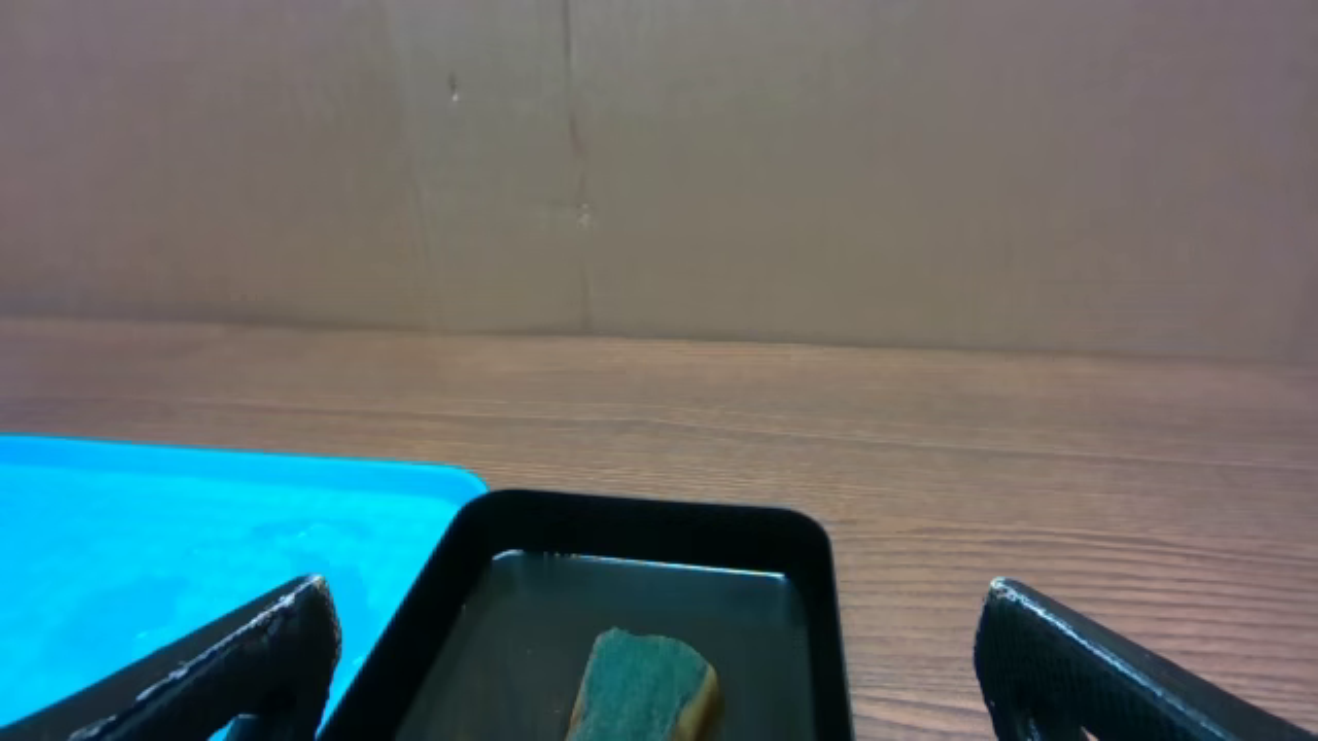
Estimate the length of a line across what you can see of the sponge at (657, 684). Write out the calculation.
True size ~ 5.4 cm
Edges: (581, 684), (717, 684)
Size in pixels = 717 - 581 = 136 px
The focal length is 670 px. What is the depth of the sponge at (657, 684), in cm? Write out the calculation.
Depth = focal length * true size / size in pixels = 670 * 5.4 / 136 = 26.6 cm
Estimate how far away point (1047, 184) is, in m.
0.536
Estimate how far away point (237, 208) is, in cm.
64.7
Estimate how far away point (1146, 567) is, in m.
0.354
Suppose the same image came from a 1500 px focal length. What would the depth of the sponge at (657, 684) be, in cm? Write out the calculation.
Depth = focal length * true size / size in pixels = 1500 * 5.4 / 136 = 59.6 cm
